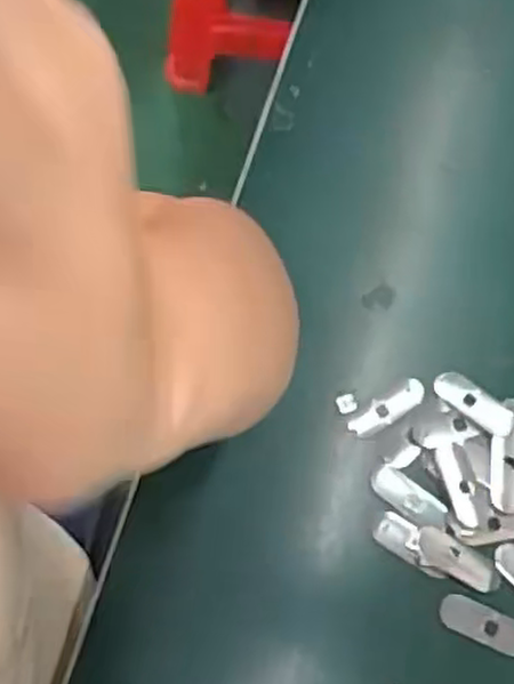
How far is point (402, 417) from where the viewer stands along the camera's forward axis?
460 mm

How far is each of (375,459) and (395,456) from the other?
0.038ft

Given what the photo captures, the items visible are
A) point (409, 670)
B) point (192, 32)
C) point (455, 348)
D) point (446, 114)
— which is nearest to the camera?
point (409, 670)

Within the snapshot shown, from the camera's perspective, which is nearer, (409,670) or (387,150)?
(409,670)

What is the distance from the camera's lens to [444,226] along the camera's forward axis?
1.711 feet

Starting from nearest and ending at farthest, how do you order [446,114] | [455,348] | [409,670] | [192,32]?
[409,670], [455,348], [446,114], [192,32]

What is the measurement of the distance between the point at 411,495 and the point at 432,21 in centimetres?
32.2

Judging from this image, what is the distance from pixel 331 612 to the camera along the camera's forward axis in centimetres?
42.3

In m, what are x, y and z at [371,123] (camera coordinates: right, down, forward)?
(0.074, -0.141, 0.534)

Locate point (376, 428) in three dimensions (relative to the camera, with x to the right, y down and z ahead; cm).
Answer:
(6.8, 5.0, 45.6)

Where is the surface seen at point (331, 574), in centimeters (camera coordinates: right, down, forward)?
(4.1, 12.8, 43.2)

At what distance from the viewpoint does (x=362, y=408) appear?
0.46 meters

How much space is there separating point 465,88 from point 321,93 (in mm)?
96

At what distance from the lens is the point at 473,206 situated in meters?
0.53

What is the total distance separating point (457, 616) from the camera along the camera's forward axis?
42.2cm

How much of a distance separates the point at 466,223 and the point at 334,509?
8.29 inches

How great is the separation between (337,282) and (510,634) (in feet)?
0.73

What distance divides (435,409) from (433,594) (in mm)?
105

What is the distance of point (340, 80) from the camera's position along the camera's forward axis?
542 millimetres

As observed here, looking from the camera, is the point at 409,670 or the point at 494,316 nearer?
the point at 409,670

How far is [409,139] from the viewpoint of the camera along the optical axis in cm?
53.6

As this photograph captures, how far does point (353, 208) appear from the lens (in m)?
0.51
